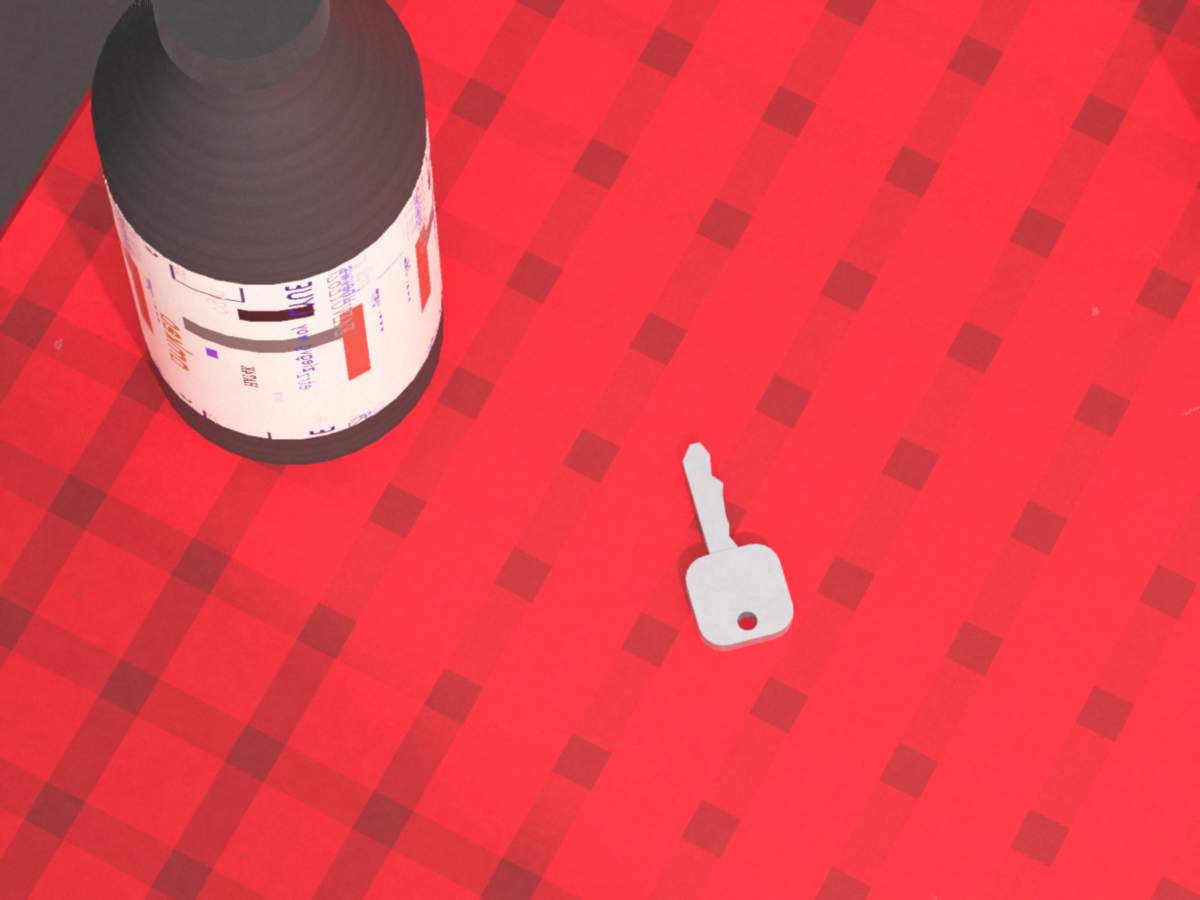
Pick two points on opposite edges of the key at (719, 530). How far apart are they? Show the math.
Actual span ~ 4.3 cm
Opposite edges: (695, 444), (752, 643)
Span in pixels = sqrt((752 - 695)**2 + (643 - 444)**2) = 207 px
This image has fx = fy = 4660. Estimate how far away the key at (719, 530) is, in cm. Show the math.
Distance from the camera = focal length * actual span / span in pixels = 4660 * 4.3 / 207 = 96.8 cm
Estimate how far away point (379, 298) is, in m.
0.869
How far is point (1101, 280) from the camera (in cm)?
94.4
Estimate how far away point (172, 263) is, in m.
0.844
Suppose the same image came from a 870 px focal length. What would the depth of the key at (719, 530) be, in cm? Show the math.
Distance from the camera = focal length * actual span / span in pixels = 870 * 4.3 / 207 = 18.1 cm
